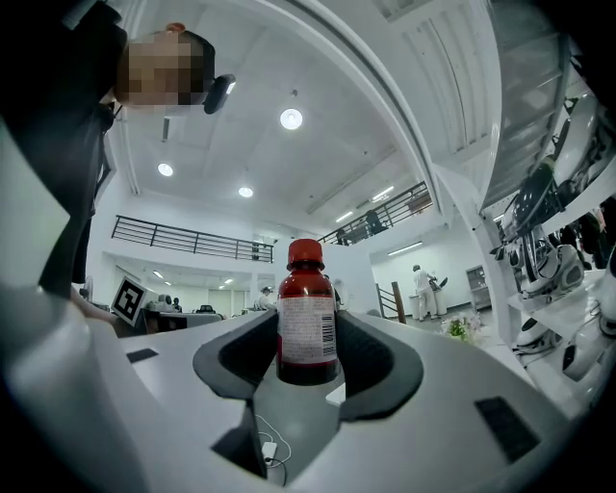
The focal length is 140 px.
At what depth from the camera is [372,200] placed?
7.38 m

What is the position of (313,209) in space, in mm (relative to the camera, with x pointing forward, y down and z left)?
(8006, -1874, -210)

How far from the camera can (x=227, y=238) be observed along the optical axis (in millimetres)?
5178

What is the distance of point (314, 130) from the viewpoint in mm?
4091

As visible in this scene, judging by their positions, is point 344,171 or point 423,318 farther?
point 344,171

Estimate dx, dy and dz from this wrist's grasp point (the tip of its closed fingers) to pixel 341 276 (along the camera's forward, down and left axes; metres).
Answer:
(3.187, 0.737, -0.744)

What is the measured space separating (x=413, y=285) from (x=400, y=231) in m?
2.02

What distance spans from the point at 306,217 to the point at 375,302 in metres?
6.74

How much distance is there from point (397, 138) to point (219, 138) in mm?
5930

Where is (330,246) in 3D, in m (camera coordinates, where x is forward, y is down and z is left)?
(3.729, 0.105, -0.545)

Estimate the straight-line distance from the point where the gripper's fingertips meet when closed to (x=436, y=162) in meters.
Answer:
2.17

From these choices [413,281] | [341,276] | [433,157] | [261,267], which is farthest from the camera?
[261,267]

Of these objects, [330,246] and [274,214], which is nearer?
[330,246]

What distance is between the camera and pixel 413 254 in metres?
4.45

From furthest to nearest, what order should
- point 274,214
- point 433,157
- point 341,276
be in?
point 274,214, point 341,276, point 433,157

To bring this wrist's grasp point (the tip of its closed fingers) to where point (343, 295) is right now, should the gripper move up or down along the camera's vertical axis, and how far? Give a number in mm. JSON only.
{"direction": "down", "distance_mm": 1126}

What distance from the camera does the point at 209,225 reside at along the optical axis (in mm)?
5243

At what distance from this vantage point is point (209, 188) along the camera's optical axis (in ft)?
18.05

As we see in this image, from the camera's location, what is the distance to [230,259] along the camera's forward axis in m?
4.97

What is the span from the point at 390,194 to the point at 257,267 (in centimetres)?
746.6

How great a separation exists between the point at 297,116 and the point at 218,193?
493.1 centimetres

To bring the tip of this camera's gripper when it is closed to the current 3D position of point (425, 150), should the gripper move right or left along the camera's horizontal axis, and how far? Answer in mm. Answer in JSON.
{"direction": "right", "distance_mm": 1382}

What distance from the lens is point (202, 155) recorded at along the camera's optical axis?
416.2 cm

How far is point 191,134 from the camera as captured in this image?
3349mm

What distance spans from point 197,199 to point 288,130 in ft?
17.13

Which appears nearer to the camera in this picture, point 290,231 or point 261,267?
point 261,267

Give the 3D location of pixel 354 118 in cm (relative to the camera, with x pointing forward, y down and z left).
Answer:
(369.9, -395.1, -143.7)
